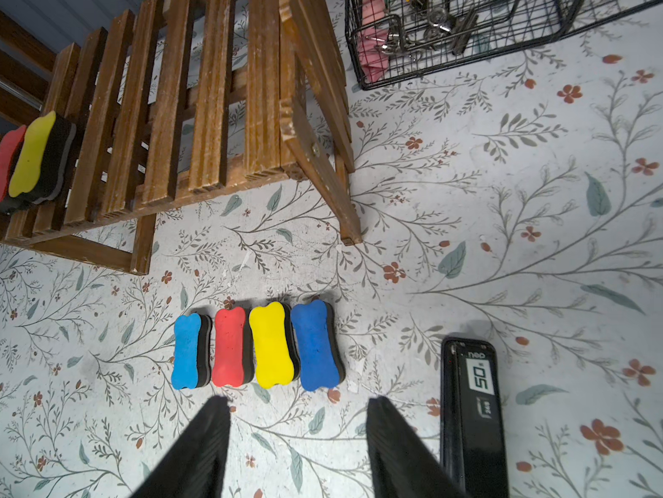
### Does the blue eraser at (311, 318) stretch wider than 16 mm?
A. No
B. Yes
B. Yes

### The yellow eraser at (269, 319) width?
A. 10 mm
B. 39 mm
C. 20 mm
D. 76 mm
B. 39 mm

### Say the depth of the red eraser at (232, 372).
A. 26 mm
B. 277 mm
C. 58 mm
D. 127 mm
B. 277 mm

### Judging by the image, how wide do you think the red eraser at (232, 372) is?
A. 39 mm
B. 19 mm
A. 39 mm

